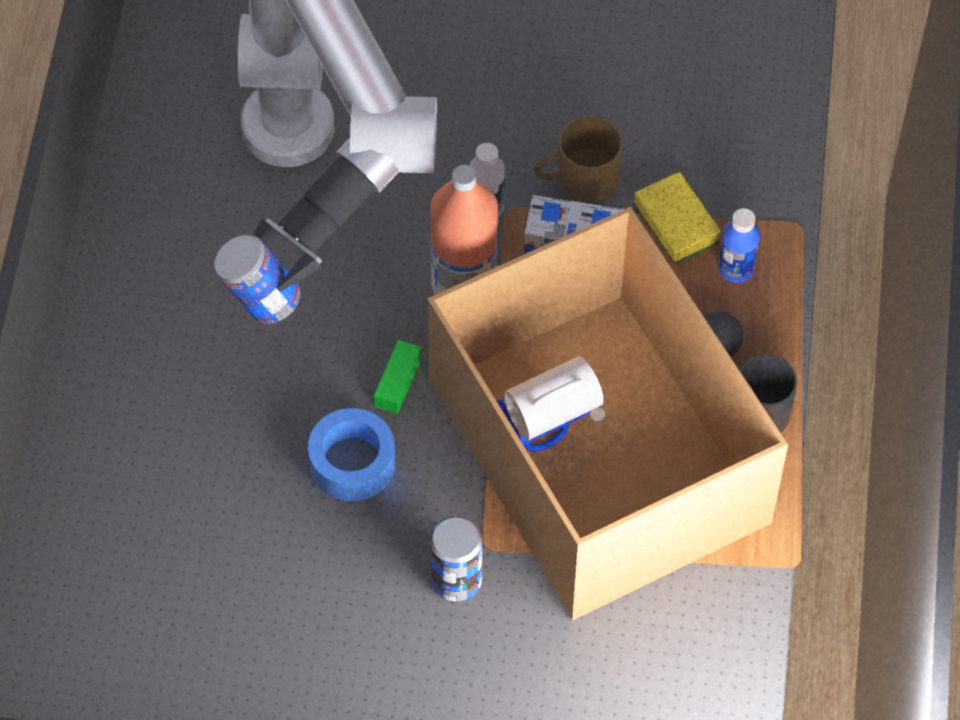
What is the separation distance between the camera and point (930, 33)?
171.62 inches

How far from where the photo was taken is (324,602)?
383.0 centimetres

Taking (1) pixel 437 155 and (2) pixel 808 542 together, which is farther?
(2) pixel 808 542

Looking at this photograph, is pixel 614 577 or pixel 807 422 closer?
pixel 614 577

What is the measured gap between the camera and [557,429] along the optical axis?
3.952 m

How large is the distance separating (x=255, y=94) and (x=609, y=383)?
0.670 meters

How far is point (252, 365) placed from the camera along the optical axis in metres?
4.005

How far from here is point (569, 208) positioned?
4.038 metres

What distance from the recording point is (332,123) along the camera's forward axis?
416.5 centimetres

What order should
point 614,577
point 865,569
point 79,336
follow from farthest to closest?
point 865,569
point 79,336
point 614,577

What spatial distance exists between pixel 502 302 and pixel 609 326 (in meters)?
0.203

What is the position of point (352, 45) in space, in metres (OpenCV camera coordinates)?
(-0.165, -0.407, 3.816)

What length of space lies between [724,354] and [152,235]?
85.9 centimetres

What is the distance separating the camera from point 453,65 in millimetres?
4254

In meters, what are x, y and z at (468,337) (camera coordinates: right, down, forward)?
(-0.015, -0.030, 3.928)

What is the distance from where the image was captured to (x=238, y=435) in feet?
12.964

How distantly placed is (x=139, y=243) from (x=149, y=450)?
327mm
